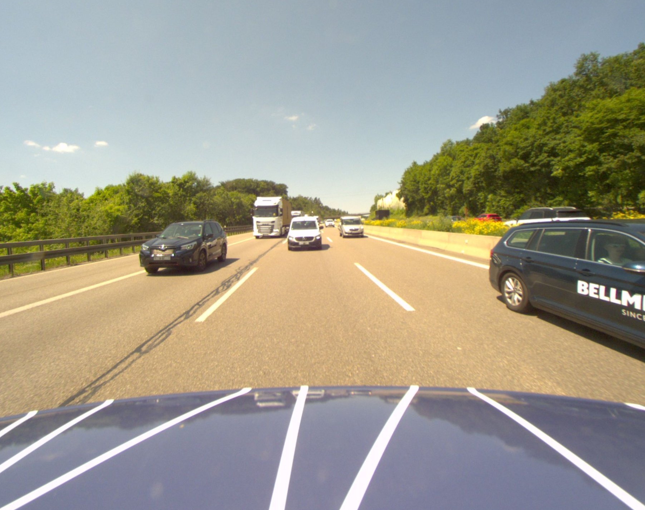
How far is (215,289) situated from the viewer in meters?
8.37

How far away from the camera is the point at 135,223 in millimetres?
27538

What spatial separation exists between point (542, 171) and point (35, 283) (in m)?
46.7

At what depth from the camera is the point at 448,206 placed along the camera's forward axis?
6946cm

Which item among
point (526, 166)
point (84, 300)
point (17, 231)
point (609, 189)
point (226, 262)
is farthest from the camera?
point (526, 166)

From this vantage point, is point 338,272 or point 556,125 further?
point 556,125

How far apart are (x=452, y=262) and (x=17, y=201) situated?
107ft

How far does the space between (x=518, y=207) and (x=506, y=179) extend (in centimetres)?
544

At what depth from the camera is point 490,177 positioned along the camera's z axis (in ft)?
168

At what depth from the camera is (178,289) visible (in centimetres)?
836

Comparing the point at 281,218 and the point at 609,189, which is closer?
the point at 281,218

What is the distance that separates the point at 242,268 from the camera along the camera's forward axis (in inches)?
472

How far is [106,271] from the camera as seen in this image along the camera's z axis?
12.0 m

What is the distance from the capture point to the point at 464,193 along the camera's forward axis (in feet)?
217

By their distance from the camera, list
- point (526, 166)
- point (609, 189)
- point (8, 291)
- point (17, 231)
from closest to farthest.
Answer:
point (8, 291) → point (17, 231) → point (609, 189) → point (526, 166)

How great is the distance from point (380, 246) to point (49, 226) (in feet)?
94.3

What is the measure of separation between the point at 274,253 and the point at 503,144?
41.0 meters

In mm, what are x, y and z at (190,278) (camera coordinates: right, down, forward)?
(-4172, 708, 10057)

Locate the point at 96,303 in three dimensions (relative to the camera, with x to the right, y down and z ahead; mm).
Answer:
(-4972, 1057, 6973)

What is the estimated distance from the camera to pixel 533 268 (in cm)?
483

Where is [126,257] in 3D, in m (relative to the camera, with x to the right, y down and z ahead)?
(-10.89, 0.10, 17.45)

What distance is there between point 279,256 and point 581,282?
40.3 ft

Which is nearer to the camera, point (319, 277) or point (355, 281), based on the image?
point (355, 281)
